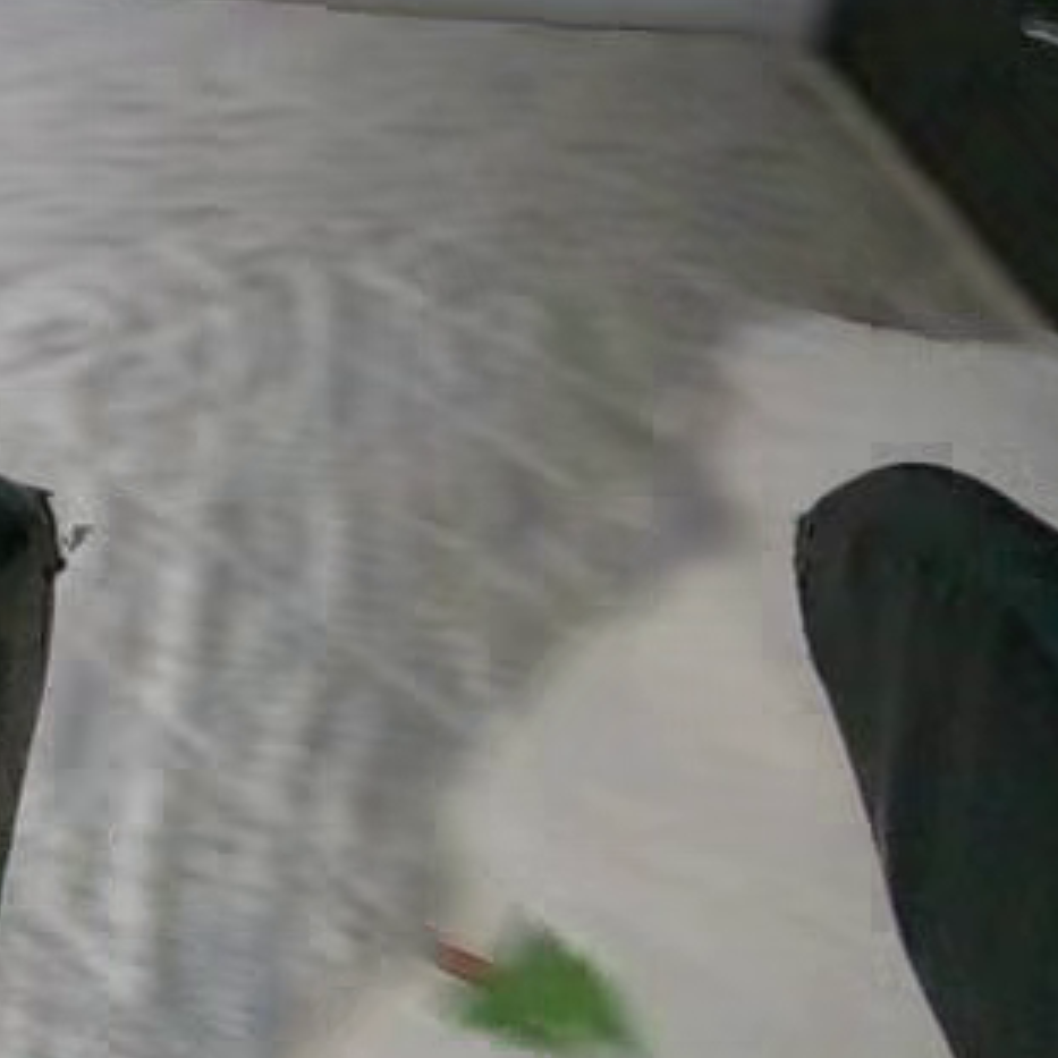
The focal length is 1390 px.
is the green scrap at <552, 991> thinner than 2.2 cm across No
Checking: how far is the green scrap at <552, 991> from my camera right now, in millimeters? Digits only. 363
